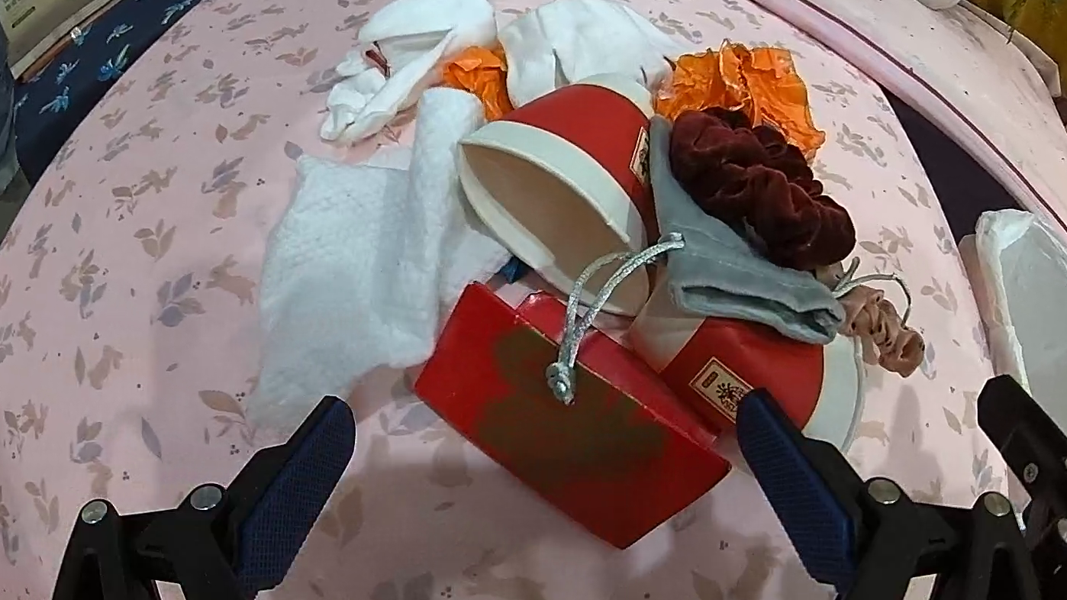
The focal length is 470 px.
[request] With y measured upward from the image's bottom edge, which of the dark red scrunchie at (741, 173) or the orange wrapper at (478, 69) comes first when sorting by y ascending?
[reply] The dark red scrunchie.
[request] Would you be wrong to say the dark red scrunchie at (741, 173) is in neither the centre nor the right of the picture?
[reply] Yes.
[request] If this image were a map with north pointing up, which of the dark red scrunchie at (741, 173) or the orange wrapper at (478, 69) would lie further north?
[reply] The orange wrapper.
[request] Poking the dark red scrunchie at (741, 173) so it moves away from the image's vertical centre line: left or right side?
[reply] Left.
